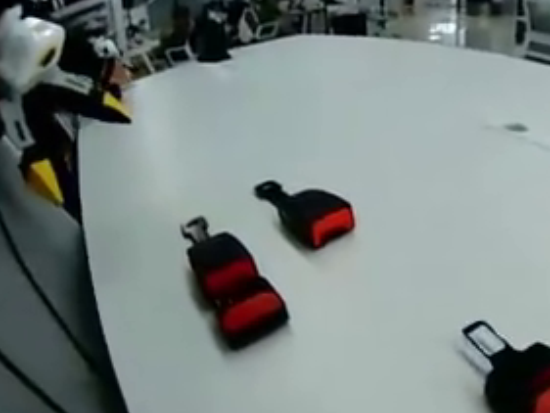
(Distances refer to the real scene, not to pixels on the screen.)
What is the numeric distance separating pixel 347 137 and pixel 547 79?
2.048ft

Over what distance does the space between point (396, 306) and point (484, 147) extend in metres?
0.328

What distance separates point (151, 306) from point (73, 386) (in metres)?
0.105

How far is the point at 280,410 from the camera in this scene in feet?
0.783

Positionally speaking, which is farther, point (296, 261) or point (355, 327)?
point (296, 261)

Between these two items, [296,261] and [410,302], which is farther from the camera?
[296,261]

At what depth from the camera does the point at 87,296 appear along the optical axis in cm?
43.3

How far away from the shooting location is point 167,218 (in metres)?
0.494

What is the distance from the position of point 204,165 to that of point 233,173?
0.227ft

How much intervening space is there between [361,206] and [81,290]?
328 millimetres

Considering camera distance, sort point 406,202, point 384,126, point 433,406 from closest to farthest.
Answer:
point 433,406 → point 406,202 → point 384,126

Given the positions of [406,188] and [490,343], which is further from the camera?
[406,188]

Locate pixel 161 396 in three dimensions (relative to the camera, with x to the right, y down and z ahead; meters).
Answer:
(-0.088, 0.128, 0.267)

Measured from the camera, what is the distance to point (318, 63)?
1.159 m

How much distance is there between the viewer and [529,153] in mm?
477

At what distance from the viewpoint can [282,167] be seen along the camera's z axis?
0.549 m

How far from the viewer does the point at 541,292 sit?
0.877 feet

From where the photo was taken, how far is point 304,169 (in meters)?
0.530

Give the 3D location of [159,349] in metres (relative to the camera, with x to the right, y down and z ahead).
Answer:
(-0.097, 0.107, 0.308)

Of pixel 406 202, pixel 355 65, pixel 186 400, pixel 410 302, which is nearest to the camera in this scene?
pixel 186 400

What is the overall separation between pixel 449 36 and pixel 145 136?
221.44 inches

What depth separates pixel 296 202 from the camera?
0.406 metres

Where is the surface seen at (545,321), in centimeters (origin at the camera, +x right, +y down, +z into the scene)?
(19.2, 8.1, 24.3)
